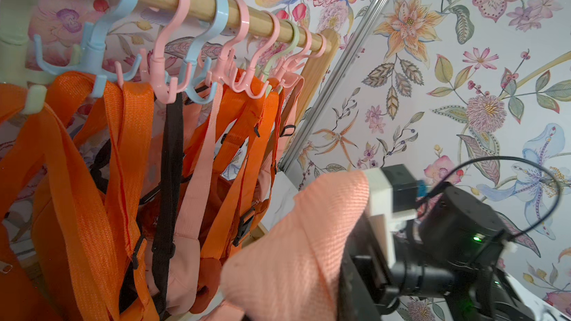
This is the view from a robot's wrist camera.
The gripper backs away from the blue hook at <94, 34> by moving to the right.
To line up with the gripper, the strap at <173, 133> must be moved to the right in this image.
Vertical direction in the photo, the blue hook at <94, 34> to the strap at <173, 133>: down.
